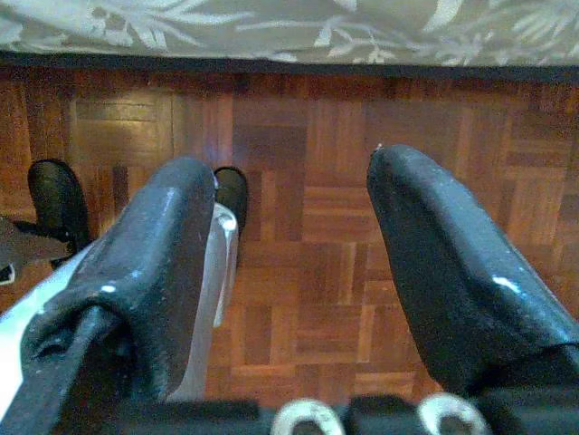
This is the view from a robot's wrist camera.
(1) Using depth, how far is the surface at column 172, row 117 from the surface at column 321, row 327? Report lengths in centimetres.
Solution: 50.0
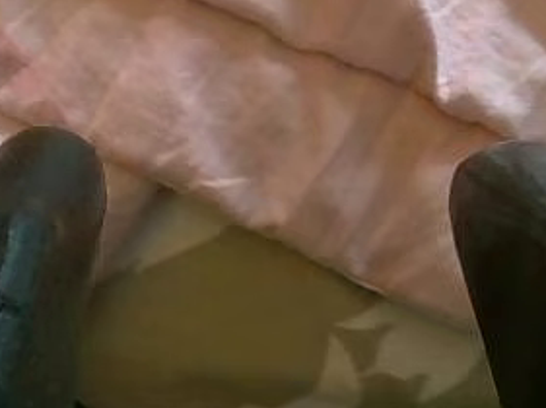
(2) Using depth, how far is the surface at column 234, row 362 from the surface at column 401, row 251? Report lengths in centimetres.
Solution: 6.8
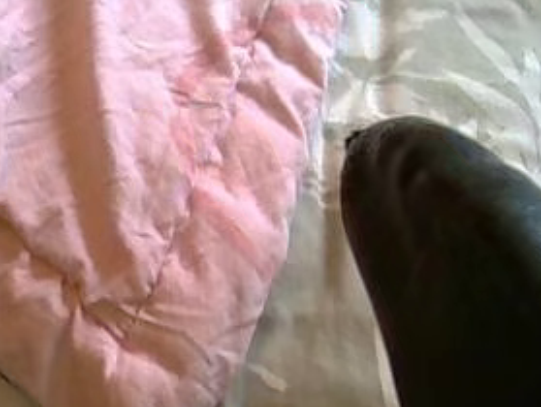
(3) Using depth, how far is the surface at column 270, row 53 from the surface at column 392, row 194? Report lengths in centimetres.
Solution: 32.4
